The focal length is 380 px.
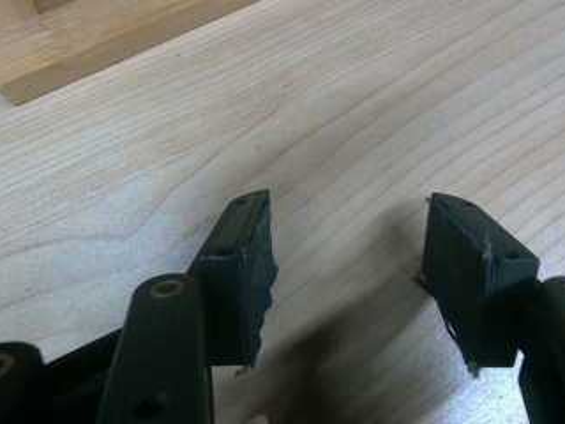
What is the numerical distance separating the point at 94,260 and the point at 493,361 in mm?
105

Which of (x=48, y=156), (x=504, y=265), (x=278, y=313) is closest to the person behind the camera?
(x=504, y=265)

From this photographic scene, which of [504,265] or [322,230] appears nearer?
[504,265]

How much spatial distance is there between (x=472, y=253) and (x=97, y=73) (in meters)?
0.129

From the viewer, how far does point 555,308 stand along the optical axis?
59 mm

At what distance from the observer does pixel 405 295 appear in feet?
0.342

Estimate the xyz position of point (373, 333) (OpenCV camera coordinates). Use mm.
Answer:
(25, 33, 102)

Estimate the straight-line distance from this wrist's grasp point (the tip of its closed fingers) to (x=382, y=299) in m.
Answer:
0.020

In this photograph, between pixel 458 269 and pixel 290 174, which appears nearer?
pixel 458 269

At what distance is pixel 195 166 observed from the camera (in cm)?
12.1

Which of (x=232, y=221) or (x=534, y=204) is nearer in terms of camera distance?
(x=232, y=221)

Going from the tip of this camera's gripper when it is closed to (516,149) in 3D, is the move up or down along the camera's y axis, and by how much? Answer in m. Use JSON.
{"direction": "up", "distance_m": 0.028}

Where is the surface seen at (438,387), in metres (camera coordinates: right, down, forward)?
(0.041, 0.046, 0.096)

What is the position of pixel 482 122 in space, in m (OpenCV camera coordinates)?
(0.066, -0.029, 0.120)

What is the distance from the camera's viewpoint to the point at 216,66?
0.133m

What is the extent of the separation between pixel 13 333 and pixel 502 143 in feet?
0.502

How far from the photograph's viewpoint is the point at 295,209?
0.377ft

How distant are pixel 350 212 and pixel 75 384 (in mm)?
77

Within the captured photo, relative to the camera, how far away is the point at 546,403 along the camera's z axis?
59 millimetres

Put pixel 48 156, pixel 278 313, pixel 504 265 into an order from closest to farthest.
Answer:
pixel 504 265 < pixel 278 313 < pixel 48 156

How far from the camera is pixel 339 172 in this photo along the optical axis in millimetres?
118

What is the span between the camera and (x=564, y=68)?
125 mm

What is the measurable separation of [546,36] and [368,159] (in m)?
0.083

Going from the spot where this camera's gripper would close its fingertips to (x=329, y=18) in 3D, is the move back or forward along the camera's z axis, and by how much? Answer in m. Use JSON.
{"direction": "forward", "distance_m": 0.025}

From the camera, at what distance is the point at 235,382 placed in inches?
3.97

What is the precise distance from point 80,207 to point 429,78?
119 millimetres

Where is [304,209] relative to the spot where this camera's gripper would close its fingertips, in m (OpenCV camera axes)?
(-0.012, -0.008, 0.002)
